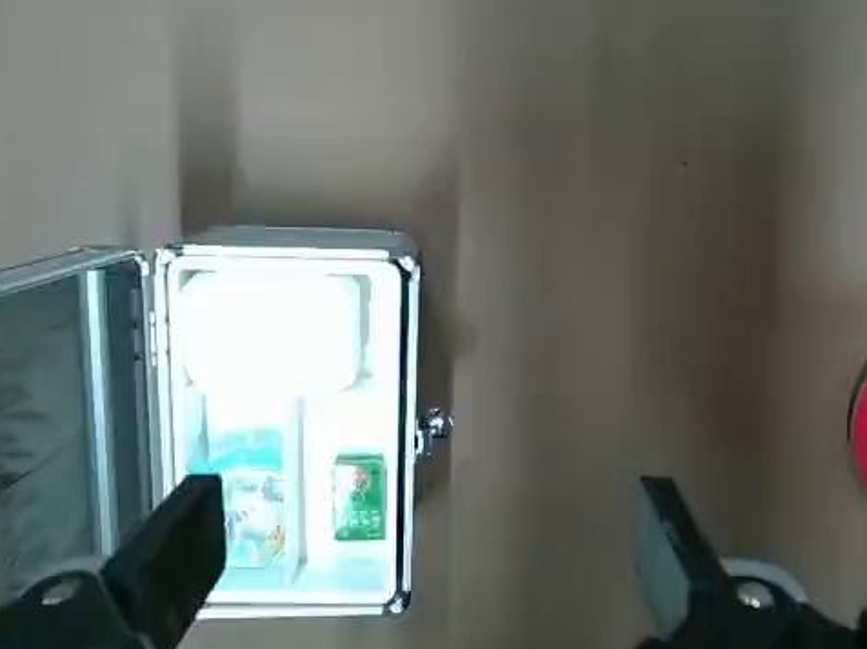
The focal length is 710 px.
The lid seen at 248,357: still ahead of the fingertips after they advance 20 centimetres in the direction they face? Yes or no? Yes
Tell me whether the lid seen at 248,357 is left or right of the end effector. Left
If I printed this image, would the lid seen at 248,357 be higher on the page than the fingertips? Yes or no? Yes
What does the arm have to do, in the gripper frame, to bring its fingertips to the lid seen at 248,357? 13.8 centimetres left / 4.8 centimetres down / 28.4 centimetres forward
